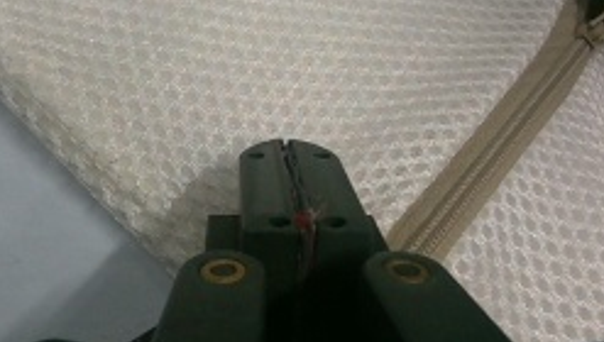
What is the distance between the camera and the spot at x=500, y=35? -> Estimated at 14.9cm.
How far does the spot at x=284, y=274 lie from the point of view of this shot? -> The spot at x=284, y=274 sits about 7.5cm away.
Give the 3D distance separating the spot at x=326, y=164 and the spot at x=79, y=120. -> The distance is about 5.0cm.
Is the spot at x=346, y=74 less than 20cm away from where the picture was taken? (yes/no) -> Yes
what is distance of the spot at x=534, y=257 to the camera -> 13.0cm.
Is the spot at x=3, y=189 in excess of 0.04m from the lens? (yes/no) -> Yes
